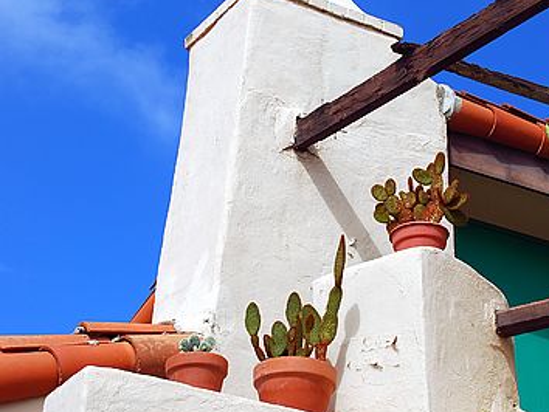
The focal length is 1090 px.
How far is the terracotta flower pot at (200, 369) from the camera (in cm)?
435.9
